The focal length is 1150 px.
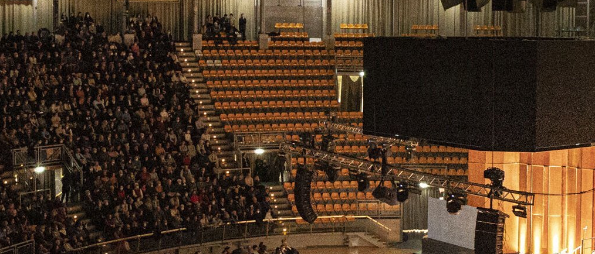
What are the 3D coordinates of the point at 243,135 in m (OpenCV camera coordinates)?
(-1.45, 0.24, 31.39)

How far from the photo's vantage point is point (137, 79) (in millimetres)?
33468

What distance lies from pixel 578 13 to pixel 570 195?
6.72 m

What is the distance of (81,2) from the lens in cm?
3771

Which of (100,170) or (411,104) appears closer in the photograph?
(411,104)

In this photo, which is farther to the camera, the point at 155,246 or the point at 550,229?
the point at 550,229

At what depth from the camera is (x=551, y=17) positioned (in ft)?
121

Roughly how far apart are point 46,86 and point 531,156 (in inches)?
546

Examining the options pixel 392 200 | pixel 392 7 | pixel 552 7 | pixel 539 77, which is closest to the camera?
pixel 539 77

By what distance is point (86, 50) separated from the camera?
34.1 m

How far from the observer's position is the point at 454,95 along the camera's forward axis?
46.6ft

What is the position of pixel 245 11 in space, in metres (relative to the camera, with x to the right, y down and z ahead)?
(-1.74, -3.94, 39.80)

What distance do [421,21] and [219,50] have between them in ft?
23.8

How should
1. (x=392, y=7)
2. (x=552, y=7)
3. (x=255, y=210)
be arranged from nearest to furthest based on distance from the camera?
1. (x=552, y=7)
2. (x=255, y=210)
3. (x=392, y=7)

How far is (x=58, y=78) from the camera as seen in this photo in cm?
3188

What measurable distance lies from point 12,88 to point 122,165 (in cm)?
352

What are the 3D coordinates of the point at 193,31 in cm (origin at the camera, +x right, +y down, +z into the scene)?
(-337, -312, 3827)

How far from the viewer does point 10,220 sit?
2445cm

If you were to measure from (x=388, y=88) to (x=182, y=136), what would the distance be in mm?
17193

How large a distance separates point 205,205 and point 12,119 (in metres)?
5.18

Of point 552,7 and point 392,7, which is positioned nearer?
point 552,7

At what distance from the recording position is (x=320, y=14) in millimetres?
39749

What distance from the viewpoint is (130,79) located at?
3329 cm
